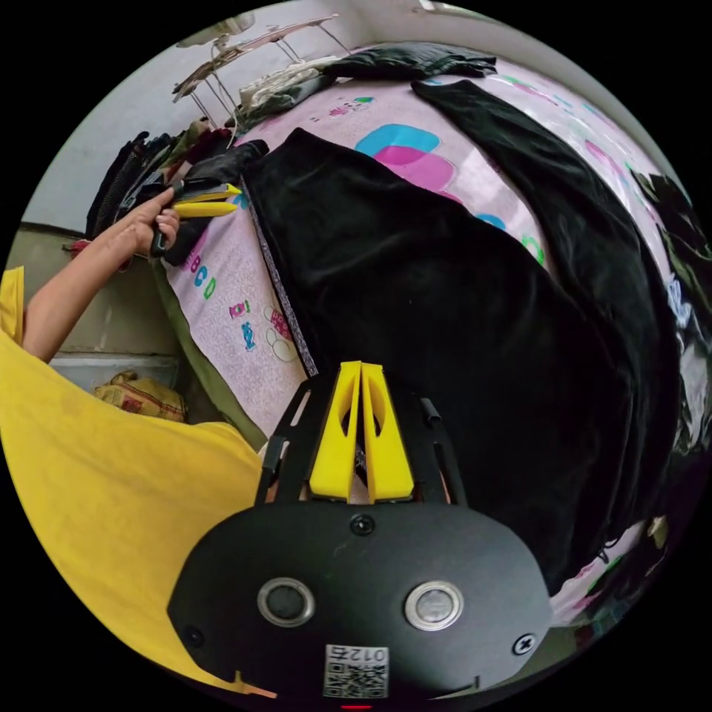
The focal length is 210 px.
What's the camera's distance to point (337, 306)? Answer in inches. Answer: Looking through the camera, point (337, 306) is about 9.7 in away.
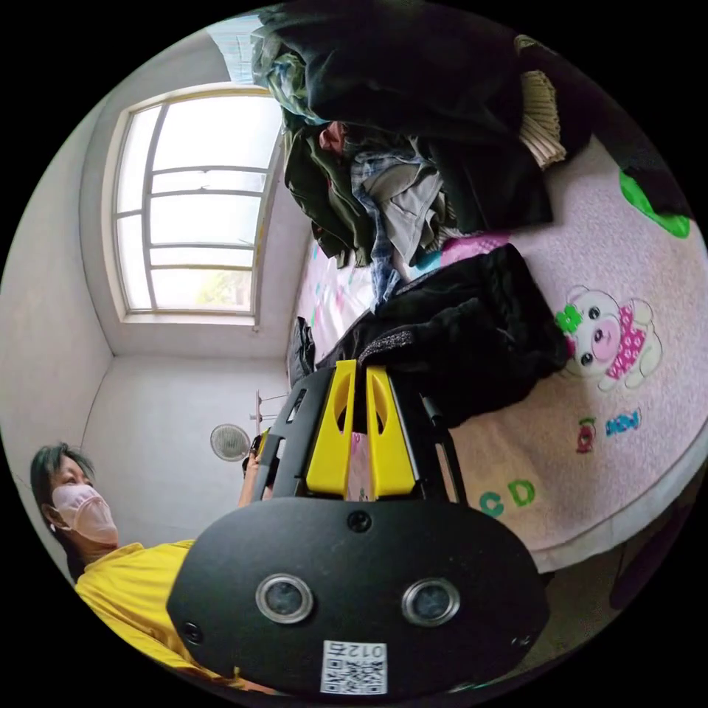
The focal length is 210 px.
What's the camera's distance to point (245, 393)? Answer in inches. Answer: Looking through the camera, point (245, 393) is about 98.5 in away.
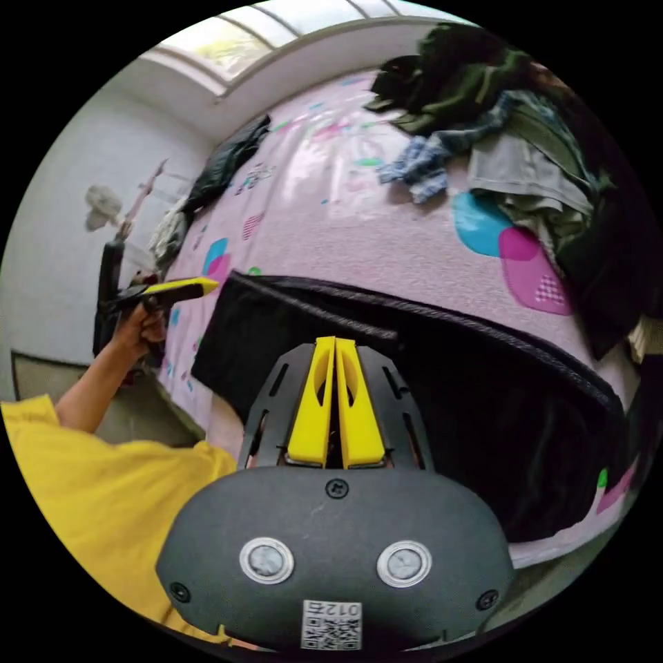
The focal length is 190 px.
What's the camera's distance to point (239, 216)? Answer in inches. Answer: Looking through the camera, point (239, 216) is about 21.1 in away.
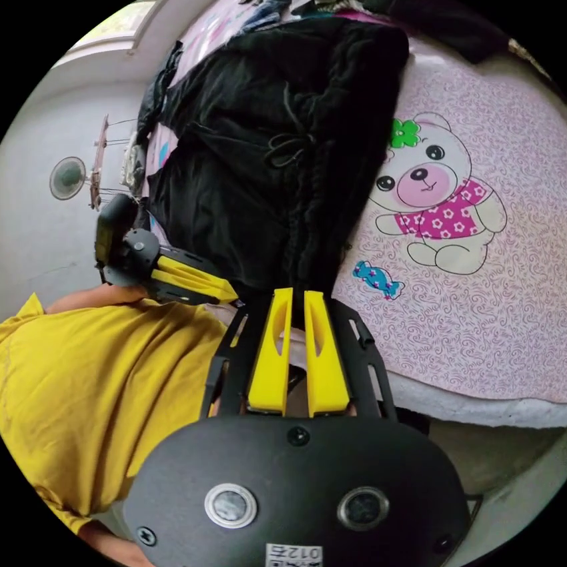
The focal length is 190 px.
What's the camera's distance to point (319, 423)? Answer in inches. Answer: Looking through the camera, point (319, 423) is about 1.8 in away.
